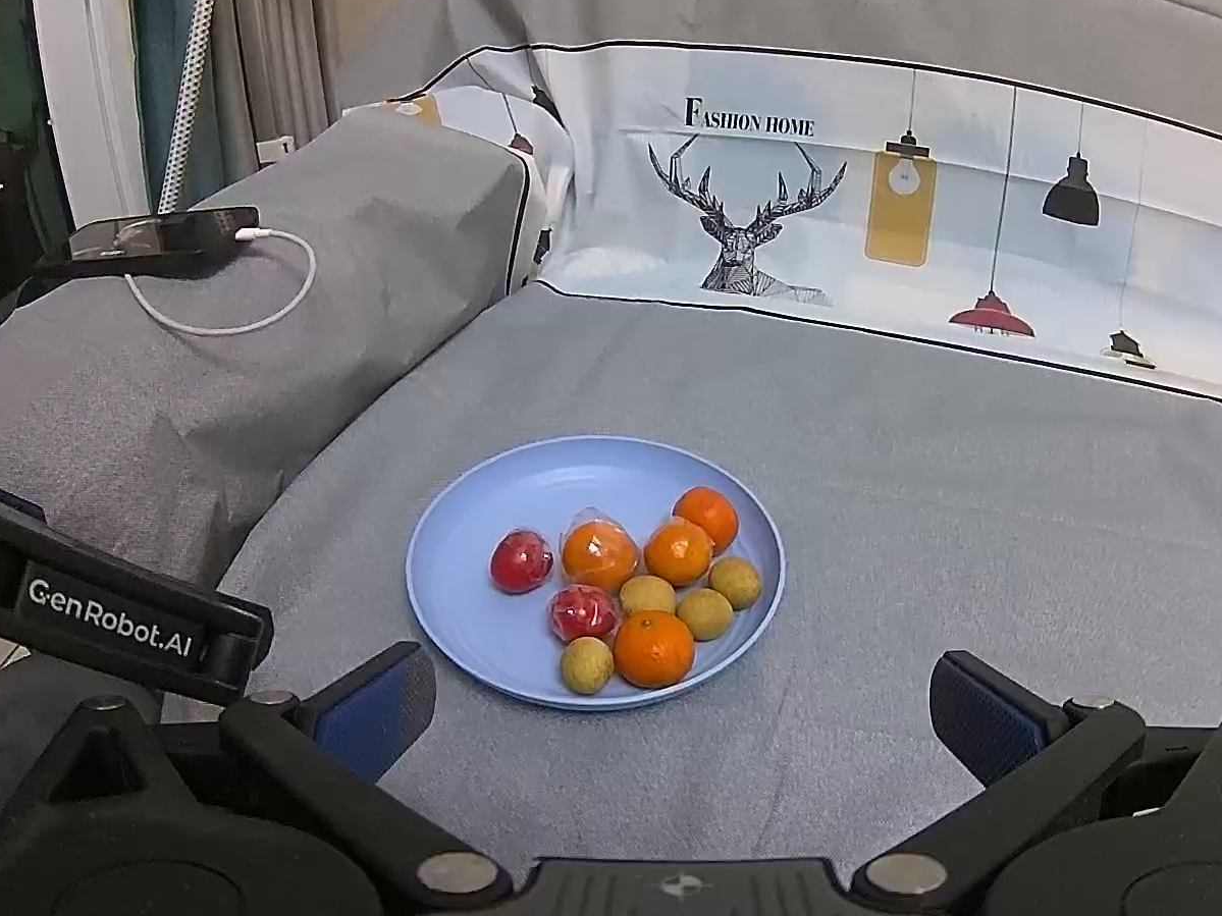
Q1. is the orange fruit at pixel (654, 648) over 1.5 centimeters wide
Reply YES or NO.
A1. YES.

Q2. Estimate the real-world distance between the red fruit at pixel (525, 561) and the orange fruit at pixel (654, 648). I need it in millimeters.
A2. 88 millimeters.

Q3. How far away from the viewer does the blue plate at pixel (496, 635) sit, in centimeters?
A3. 37.0 centimeters.

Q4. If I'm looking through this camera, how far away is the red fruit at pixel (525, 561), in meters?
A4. 0.384 meters.

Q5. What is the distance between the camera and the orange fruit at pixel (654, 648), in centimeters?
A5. 34.1 centimeters.

